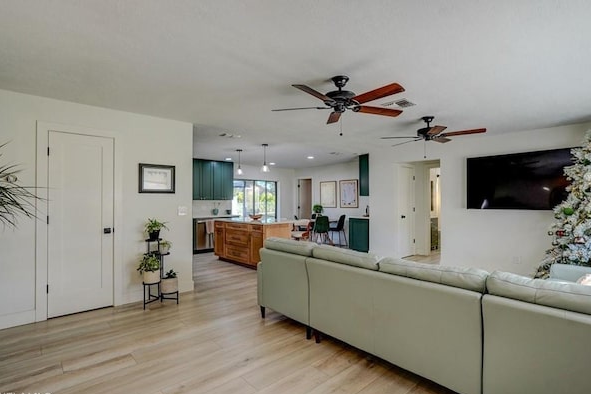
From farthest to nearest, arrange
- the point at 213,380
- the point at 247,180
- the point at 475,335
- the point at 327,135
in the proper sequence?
1. the point at 247,180
2. the point at 327,135
3. the point at 213,380
4. the point at 475,335

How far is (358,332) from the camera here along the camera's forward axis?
7.84 ft

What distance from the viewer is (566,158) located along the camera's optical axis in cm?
433

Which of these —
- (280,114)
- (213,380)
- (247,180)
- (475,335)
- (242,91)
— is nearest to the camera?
(475,335)

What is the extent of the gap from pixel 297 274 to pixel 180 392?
1.29 m

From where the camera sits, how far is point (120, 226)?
3.85 metres

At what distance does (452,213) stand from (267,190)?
19.7 feet

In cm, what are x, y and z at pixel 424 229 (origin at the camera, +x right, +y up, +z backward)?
(299, -75, -702)

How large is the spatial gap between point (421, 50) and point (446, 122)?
2388 millimetres

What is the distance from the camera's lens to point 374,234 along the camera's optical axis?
6.81 m

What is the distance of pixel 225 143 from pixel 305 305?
396cm

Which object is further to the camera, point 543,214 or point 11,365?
point 543,214

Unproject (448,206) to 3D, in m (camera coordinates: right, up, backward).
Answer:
(2.84, -0.18, -5.62)

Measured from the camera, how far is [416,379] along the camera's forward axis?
7.20 ft

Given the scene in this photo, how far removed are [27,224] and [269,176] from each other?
710 centimetres

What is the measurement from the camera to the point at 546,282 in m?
1.66

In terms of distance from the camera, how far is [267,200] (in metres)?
10.2

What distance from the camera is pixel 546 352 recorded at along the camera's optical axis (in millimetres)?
1537

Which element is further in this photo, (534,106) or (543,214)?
(543,214)

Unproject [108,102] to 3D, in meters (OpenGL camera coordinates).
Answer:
(-2.10, 1.07, -3.51)

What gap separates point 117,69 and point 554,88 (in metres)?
4.09

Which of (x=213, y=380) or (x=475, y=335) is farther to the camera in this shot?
(x=213, y=380)

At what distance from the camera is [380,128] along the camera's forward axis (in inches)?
187
